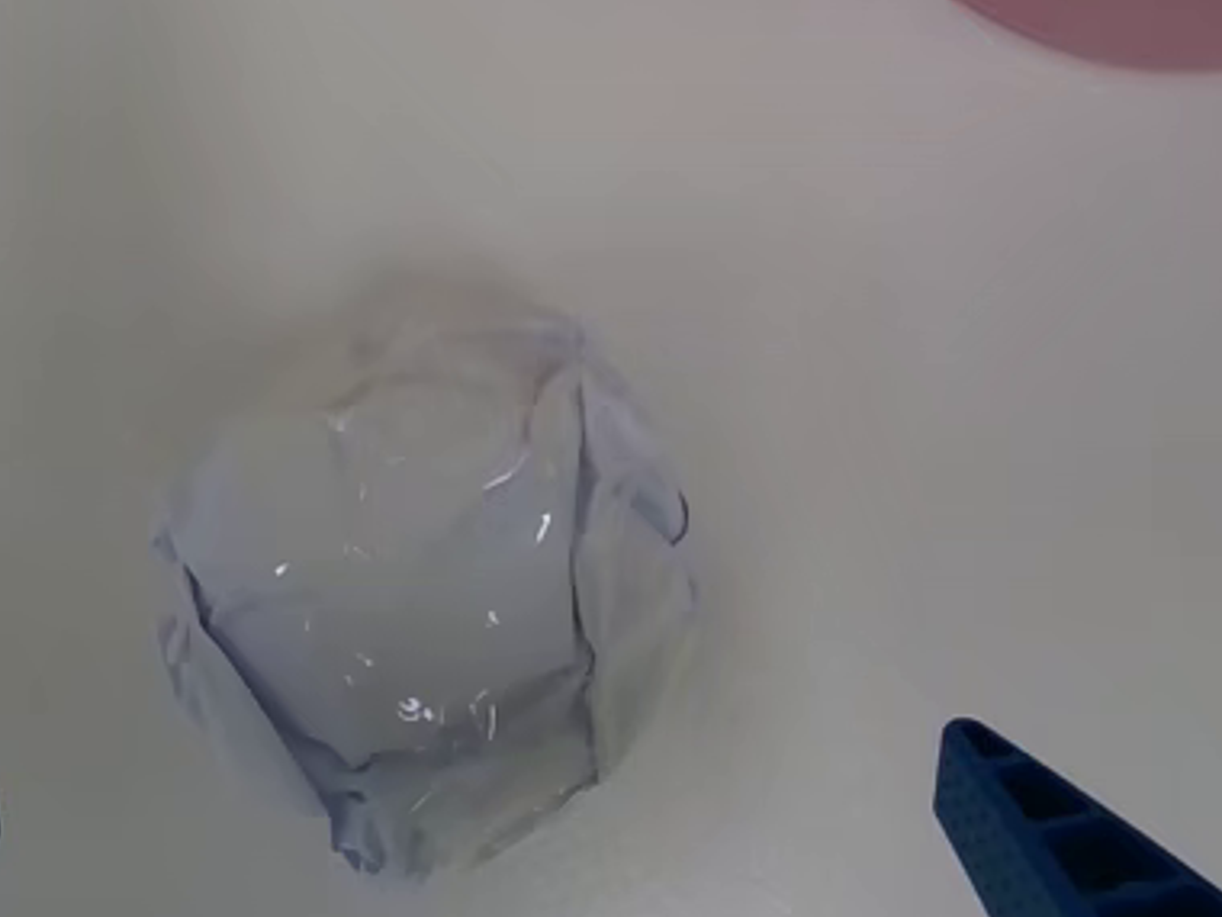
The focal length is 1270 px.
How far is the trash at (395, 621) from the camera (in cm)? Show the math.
Physical span: about 6.7 cm
Edges: (250, 775), (622, 383)
Apparent span = sqrt((622 - 250)^2 + (775 - 383)^2) = 540 px
Distance from the camera = focal length * physical span / apparent span = 1270 * 6.7 / 540 = 15.8 cm
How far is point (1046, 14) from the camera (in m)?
0.231
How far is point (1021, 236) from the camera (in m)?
0.233
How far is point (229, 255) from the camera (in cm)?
22.6
